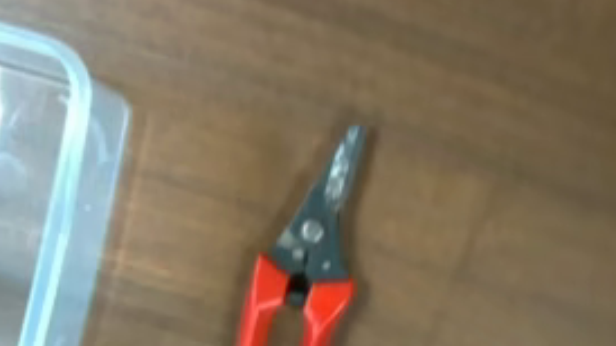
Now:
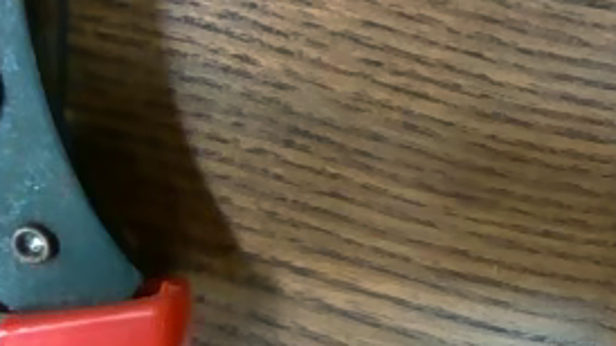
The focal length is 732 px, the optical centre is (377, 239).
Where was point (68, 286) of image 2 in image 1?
[332, 277]
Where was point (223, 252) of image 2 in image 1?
[360, 278]
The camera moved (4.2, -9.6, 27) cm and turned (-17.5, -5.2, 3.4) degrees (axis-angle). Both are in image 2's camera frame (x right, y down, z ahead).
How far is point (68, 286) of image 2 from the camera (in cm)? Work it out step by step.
Same point in image 1: (332, 277)
Lens distortion: small
With the camera's turn undone = (332, 277) rotated by (17.5, 5.2, -3.4) degrees = (394, 50)
Parallax in x = 394 - 68 = 326 px
Pixels from centre = 394 - 377 = 17 px
Depth = (focal length × move right - pixels from centre × move ahead) / parallax = (732 × 4.2 - 17 × 27) / 326 = (3074.4 - 459) / 326 = 2615.4 / 326 = 8.0 cm
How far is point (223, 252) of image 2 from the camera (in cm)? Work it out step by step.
Same point in image 1: (360, 278)
Lens distortion: small
With the camera's turn undone = (360, 278) rotated by (17.5, 5.2, -3.4) degrees = (423, 49)
Parallax in y = 49 - 252 = -203 px
Pixels from centre = 49 - 239 = -190 px
Depth = (focal length × move down - pixels from centre × move ahead) / parallax = (732 × (-9.6) - (-190) × 27) / (-203) = (-7027.2 - (-5130)) / (-203) = -1897.2 / (-203) = 9.3 cm
